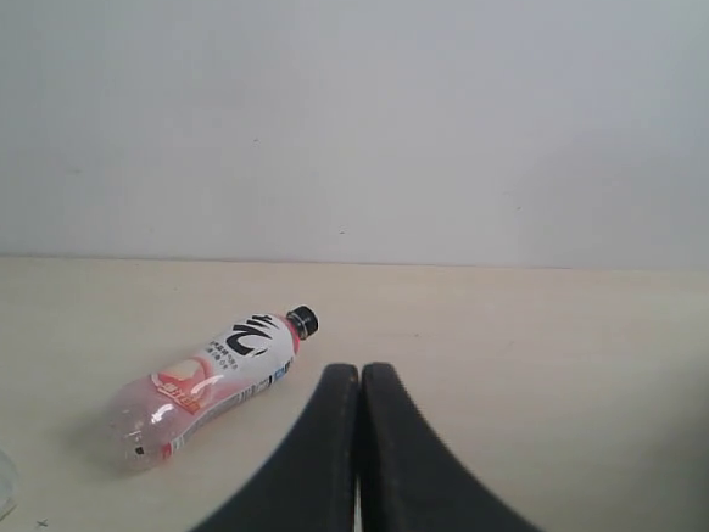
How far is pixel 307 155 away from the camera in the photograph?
69.6 centimetres

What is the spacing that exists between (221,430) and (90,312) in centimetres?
26.8

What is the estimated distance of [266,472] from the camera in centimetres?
8.0

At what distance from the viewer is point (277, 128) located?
68.1cm

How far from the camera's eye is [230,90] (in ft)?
2.173

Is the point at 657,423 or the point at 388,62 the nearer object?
the point at 657,423

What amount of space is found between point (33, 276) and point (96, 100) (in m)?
0.251

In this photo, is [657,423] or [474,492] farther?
[657,423]

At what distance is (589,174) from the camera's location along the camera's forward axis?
0.668 m

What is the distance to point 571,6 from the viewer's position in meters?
0.572

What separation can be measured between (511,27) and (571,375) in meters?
0.344

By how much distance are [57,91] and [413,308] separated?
47.7 cm

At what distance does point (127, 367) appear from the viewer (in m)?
0.617

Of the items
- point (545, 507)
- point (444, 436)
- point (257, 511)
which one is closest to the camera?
point (257, 511)

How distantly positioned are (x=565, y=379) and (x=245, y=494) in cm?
54.6

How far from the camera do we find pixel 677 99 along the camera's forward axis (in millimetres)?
610

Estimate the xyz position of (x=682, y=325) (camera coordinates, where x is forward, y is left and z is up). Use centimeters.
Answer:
(63.1, -34.1, -6.2)

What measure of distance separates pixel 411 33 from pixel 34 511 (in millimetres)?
539

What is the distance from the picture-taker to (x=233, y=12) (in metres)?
0.614

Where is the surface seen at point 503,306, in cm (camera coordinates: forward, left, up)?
(67.5, -16.7, -4.5)

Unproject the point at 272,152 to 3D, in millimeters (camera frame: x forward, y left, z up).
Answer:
(699, 96, 133)

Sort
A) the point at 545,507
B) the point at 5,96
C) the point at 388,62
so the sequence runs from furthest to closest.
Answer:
the point at 5,96 > the point at 388,62 > the point at 545,507

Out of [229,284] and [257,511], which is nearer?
[257,511]
